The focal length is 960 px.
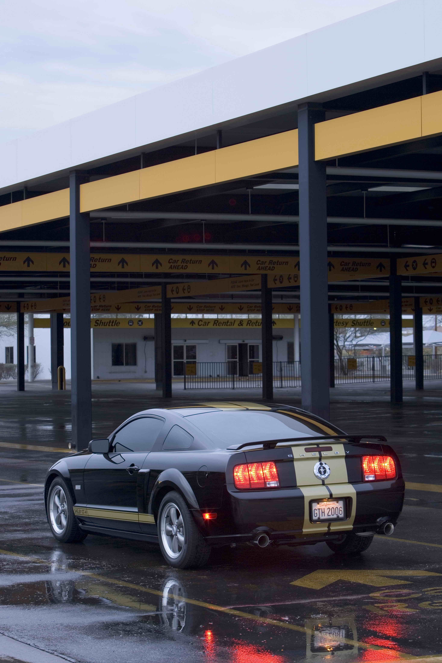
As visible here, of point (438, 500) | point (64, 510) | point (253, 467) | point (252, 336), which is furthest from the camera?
point (252, 336)

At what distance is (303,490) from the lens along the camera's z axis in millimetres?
7734

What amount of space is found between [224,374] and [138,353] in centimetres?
694

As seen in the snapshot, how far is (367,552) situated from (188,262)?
24.9 meters

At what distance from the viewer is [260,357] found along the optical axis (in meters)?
71.2

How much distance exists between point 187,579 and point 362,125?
757cm

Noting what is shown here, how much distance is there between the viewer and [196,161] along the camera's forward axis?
16.2 m

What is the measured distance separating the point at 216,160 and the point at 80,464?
24.8 feet

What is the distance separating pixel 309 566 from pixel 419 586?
1.17 meters

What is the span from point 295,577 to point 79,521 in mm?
2601

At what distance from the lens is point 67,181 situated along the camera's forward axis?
22447 mm

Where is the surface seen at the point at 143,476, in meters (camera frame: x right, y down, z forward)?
(-0.69, 1.29, 8.58)

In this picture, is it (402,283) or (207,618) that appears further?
(402,283)

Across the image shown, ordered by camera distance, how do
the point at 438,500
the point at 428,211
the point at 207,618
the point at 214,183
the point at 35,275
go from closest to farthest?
1. the point at 207,618
2. the point at 438,500
3. the point at 214,183
4. the point at 428,211
5. the point at 35,275

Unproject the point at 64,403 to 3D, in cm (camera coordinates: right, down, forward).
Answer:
(-632, 290, 3903)

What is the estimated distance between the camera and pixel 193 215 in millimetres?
21895

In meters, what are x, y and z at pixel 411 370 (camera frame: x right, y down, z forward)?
(14.45, 2.94, 73.06)

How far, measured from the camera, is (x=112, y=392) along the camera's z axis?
48.7 m

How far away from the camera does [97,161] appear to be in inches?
731

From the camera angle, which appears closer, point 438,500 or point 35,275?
point 438,500

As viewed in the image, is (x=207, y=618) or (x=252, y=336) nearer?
(x=207, y=618)

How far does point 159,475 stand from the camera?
8276mm

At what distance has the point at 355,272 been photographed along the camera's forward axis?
3418 centimetres
